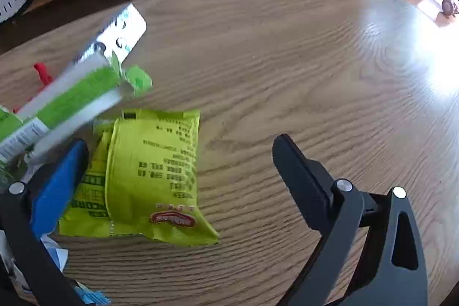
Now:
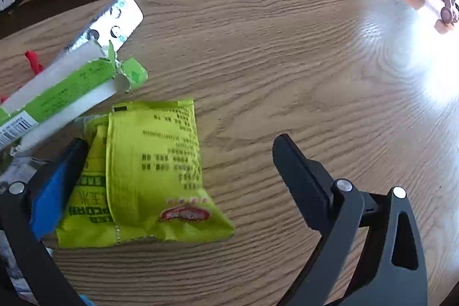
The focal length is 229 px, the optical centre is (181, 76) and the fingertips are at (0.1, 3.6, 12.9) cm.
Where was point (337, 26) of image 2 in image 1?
[335, 28]
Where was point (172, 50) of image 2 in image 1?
[175, 58]
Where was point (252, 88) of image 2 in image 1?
[253, 92]
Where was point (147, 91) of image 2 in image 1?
[152, 98]
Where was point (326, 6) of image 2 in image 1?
[324, 7]
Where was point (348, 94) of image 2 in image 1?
[347, 94]
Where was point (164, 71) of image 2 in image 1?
[167, 79]
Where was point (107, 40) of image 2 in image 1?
[111, 51]
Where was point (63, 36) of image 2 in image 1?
[70, 48]
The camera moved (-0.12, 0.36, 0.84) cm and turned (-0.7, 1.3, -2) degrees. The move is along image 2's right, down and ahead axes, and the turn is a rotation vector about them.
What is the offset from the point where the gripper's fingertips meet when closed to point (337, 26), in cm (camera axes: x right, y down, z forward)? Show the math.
Same point in image 1: (335, 28)
Lens distortion: too large to triangulate
Estimated depth ≈ 19.6 cm
Right of the camera ≈ 16.5 cm
Down from the camera ≈ -5.3 cm
Offset = (right, down, depth) − fingertips = (16.5, -5.3, 19.6) − (0.1, 3.6, 12.9) = (16.4, -8.9, 6.7) cm
If I closed now, would that point be between the fingertips? no
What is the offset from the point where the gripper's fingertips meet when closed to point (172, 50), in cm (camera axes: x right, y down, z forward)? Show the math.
Same point in image 1: (175, 58)
Lens distortion: small
Without the rotation = (175, 58) rotated by (0.7, -1.3, 2) degrees = (170, 55)
Disparity in y = 55 − 50 = 5 px, too small to triangulate
Estimated depth ≈ 19.0 cm
Right of the camera = (x − centre x) × depth ÷ focal length = (172 − 181) × 19.0 ÷ 229 = -0.7 cm
Down from the camera = (y − centre y) × depth ÷ focal length = (50 − 76) × 19.0 ÷ 229 = -2.2 cm
Offset = (right, down, depth) − fingertips = (-0.7, -2.2, 19.0) − (0.1, 3.6, 12.9) = (-0.8, -5.8, 6.1) cm
If I closed now, would that point be between the fingertips? no
